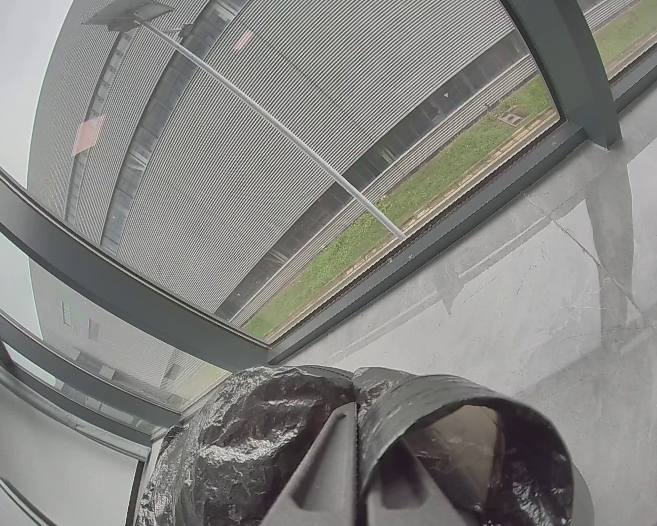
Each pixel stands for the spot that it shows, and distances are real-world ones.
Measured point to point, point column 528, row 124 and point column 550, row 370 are 63.5 cm apart.
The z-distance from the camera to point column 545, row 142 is 56.4 cm.
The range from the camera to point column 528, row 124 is 55.0 cm.
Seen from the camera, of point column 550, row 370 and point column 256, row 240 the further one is point column 256, row 240.
